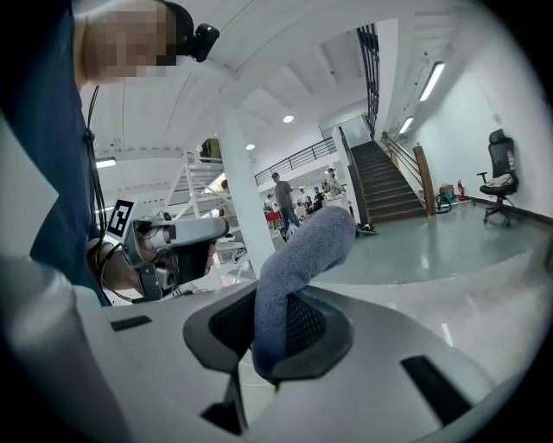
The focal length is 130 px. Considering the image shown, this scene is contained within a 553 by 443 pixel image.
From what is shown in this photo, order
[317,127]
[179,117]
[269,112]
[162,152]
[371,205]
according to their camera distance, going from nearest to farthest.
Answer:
1. [179,117]
2. [162,152]
3. [371,205]
4. [269,112]
5. [317,127]

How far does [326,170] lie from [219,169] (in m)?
6.644

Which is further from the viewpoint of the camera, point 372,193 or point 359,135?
point 359,135

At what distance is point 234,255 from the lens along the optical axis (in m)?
1.689

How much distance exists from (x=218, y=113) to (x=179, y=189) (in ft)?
4.224

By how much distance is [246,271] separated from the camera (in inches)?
81.99

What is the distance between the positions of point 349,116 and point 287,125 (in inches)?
142.58

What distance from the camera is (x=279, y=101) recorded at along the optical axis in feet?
14.988

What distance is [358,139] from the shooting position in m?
5.710

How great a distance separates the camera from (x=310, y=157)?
682.9 centimetres

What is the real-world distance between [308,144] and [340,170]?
242.2cm

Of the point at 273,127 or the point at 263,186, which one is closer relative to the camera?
the point at 273,127

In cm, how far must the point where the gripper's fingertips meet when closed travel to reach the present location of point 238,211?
146.4

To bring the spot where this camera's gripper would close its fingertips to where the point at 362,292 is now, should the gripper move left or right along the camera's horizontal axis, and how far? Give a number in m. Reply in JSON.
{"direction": "right", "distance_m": 0.802}

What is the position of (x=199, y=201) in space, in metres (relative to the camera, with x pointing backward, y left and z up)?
(-1.339, 0.866, 0.205)

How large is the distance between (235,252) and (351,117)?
8.797m

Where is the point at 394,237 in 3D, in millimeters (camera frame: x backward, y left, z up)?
(-1566, -1805, -278)

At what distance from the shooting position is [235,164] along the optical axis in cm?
143.1

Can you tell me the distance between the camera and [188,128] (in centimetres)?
176.0

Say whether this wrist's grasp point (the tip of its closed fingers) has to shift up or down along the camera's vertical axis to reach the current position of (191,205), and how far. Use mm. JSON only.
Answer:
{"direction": "up", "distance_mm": 206}

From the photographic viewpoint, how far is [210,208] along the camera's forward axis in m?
2.200

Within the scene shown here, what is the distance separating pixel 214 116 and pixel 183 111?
56.5 centimetres

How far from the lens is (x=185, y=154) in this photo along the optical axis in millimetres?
1167

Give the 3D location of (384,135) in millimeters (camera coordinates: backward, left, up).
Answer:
(-3132, -3651, 2808)

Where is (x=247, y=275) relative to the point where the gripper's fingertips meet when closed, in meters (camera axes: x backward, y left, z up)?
(-1.935, 0.464, -0.885)

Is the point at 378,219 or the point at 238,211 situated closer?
the point at 238,211

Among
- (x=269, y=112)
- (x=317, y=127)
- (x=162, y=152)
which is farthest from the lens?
(x=317, y=127)
